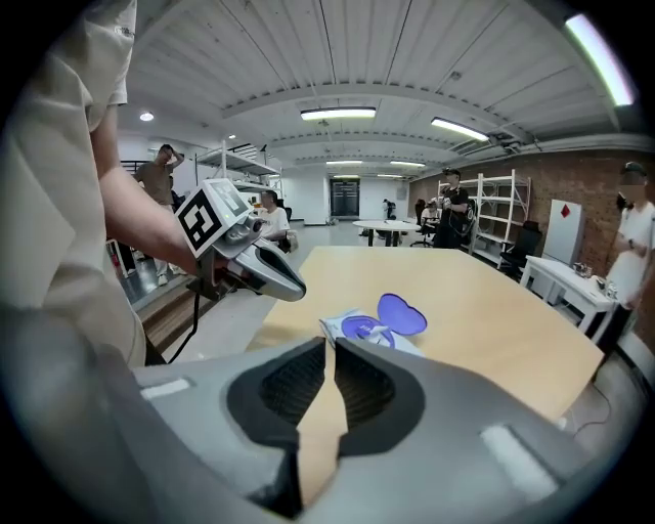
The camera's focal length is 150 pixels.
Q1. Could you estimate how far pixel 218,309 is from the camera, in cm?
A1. Somewhere near 155.6 cm.

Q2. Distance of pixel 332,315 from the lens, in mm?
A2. 382 mm or so.

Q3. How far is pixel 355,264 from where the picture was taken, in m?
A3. 0.713 m, roughly.

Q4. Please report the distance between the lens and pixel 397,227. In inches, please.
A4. It's 73.1 in away.

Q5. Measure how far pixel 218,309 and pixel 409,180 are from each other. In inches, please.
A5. 254.8 in

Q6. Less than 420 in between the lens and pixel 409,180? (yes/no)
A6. Yes.

